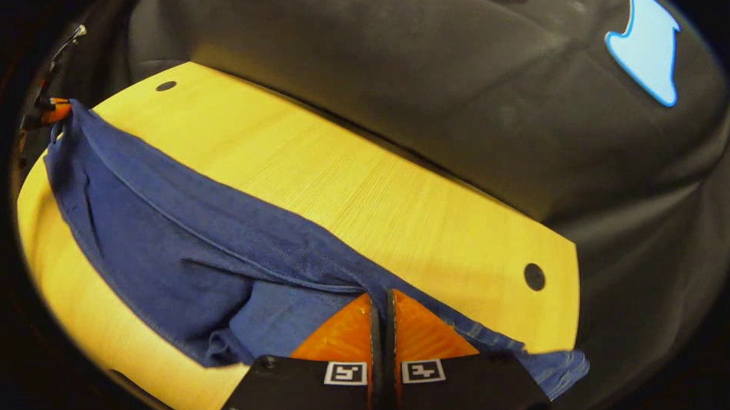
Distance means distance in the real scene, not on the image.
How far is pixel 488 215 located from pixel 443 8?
0.365 metres

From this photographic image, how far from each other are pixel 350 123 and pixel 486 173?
0.836 ft

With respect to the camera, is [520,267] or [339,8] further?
[520,267]

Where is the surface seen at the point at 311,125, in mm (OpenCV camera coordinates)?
(-93, -151, 395)

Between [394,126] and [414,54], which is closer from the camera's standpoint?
[414,54]

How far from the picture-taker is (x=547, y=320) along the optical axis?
26.6cm

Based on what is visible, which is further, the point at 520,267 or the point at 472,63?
the point at 520,267

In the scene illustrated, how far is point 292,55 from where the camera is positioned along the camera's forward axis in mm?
327

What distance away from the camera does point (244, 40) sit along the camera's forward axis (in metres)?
0.323

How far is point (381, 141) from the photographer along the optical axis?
0.416m

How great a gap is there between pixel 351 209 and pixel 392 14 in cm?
30.3

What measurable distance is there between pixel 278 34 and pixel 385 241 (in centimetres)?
41.1

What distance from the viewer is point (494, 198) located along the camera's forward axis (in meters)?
0.410

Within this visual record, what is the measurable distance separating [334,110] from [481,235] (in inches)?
13.14

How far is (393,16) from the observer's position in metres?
0.228

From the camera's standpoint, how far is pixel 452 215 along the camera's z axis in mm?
355

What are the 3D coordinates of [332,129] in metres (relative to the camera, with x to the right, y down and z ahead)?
(-0.057, -0.145, 0.402)

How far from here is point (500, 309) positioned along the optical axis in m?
0.270

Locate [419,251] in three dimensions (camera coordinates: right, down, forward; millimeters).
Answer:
(67, 67, 301)

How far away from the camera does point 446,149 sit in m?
0.361

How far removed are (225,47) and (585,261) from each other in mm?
995
